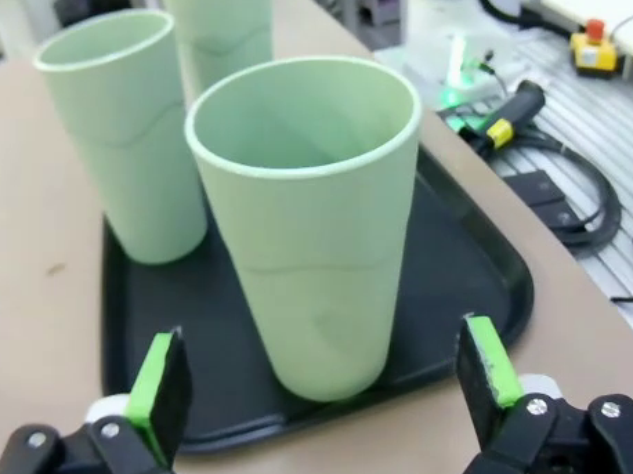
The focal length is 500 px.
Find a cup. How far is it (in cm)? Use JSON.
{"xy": [303, 143], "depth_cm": 23.3}
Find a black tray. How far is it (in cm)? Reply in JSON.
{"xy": [462, 270], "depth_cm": 31.0}
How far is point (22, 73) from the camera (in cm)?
71.5
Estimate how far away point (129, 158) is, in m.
0.289
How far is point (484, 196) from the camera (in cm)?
36.4
